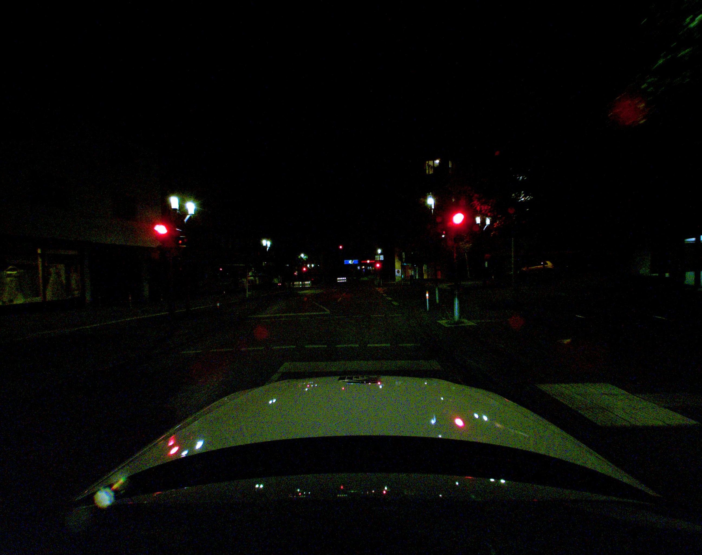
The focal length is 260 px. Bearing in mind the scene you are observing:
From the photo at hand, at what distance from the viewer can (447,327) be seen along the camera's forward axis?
23.9ft

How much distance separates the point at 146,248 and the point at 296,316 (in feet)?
46.7

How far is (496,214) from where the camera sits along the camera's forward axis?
5.63 meters

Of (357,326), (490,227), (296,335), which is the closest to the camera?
(490,227)

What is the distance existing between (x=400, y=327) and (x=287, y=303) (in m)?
10.3

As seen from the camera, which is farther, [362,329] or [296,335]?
[362,329]

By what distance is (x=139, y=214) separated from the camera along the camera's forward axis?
647 inches

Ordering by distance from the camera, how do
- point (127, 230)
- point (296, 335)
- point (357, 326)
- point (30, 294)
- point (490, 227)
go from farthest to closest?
point (127, 230) → point (30, 294) → point (357, 326) → point (296, 335) → point (490, 227)

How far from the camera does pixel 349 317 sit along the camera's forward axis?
9768 mm

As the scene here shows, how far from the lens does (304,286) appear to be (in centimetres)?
4266

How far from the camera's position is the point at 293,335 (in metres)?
7.09

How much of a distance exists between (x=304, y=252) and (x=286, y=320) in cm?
3069

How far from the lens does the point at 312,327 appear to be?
26.1 feet

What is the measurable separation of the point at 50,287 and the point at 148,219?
595 cm

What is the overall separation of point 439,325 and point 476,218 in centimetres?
305

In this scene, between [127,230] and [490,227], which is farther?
[127,230]

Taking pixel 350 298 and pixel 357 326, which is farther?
pixel 350 298

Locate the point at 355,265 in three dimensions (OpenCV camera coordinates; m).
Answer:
(-0.11, -2.43, 63.52)

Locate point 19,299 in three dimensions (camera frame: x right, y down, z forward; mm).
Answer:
(-15145, 1061, 11835)

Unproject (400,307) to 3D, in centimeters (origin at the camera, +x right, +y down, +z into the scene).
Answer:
(202, 143, 1195)

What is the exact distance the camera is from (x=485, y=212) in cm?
566

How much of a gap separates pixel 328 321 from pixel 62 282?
14.7 metres

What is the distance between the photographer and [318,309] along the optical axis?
12.5m
